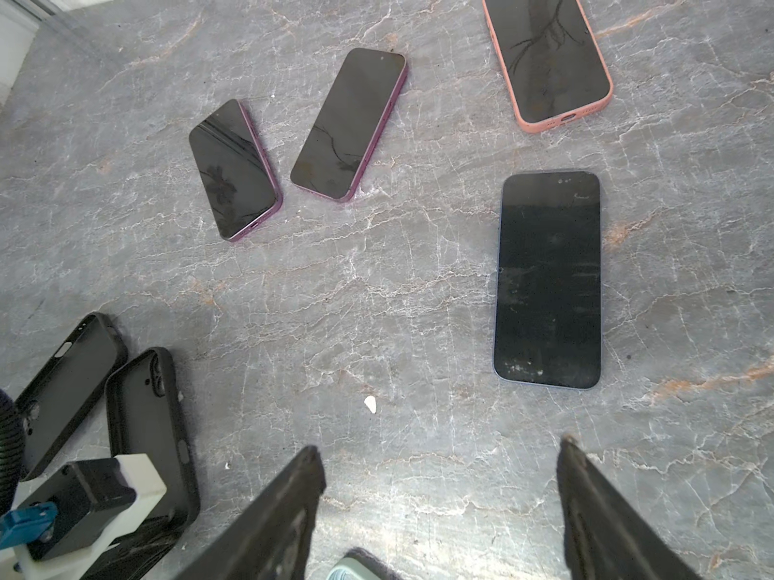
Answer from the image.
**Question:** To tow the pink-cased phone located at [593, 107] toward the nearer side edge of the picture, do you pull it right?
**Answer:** Yes

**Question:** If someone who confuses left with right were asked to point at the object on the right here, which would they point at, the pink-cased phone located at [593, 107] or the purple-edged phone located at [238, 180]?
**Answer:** The purple-edged phone

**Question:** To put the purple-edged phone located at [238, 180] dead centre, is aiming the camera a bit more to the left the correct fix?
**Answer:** Yes

